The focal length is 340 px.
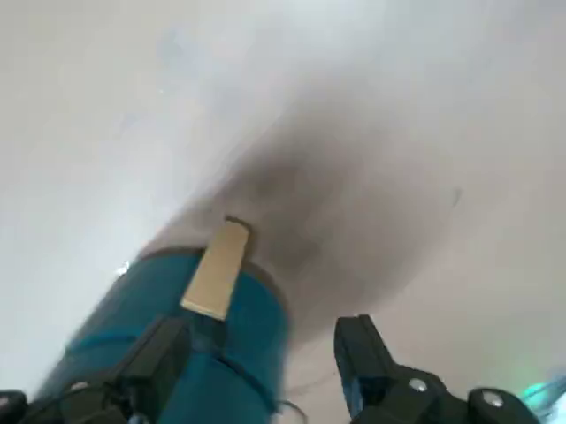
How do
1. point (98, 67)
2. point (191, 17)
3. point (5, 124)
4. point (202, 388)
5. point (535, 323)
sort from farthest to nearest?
1. point (535, 323)
2. point (5, 124)
3. point (98, 67)
4. point (191, 17)
5. point (202, 388)

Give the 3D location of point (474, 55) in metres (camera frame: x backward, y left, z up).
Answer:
(-0.290, -0.162, 0.138)

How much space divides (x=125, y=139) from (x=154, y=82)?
2.63 inches

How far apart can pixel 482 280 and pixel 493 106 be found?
0.657 ft

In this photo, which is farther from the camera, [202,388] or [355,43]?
[355,43]

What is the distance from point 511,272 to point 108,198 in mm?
463

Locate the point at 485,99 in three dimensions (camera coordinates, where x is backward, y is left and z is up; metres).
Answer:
(-0.306, -0.180, 0.105)

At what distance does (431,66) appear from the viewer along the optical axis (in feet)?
0.972

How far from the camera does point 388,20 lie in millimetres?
283

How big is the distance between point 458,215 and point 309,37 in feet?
0.763

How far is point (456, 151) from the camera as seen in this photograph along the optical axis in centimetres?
32.9

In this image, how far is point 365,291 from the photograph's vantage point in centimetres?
41.3

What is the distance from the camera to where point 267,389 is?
1.043 ft

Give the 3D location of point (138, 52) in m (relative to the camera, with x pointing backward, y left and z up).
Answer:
(-0.306, 0.133, 0.147)

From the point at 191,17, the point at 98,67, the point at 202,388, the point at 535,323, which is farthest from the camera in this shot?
the point at 535,323

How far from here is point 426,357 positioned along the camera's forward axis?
0.460 metres

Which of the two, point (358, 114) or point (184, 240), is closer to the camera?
point (358, 114)

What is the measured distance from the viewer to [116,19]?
0.295 m

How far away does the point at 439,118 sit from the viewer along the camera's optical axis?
316mm

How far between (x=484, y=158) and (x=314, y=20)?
206 mm

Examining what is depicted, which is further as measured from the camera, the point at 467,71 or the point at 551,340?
the point at 551,340

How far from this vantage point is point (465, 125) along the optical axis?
12.49 inches

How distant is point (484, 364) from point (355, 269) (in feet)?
0.791
